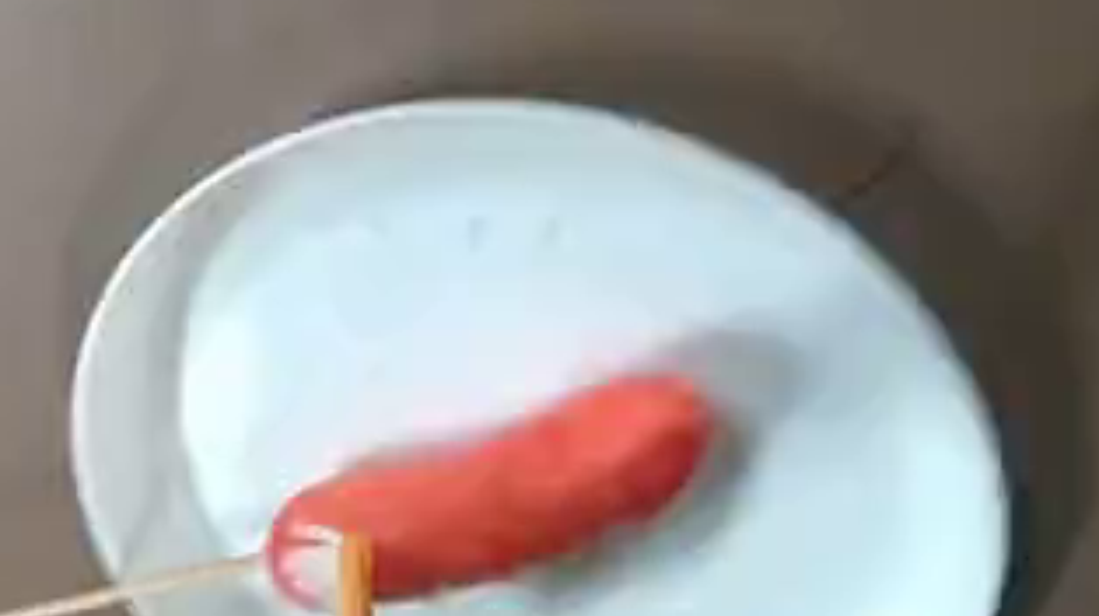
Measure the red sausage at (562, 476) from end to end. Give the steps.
Physical size ≈ 9.2 cm
Endpoints: (269, 573), (721, 425)
Size in pixels = √((721 − 269)² + (573 − 425)²) = 476 px
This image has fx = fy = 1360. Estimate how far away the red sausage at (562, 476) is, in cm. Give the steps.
Depth = focal length × physical size / size in pixels = 1360 × 9.2 / 476 = 26.3 cm
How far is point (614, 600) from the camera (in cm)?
29.2
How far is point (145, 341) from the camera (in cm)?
28.2
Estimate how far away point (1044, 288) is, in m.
0.238
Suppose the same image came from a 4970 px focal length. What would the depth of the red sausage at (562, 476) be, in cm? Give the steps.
Depth = focal length × physical size / size in pixels = 4970 × 9.2 / 476 = 96.1 cm
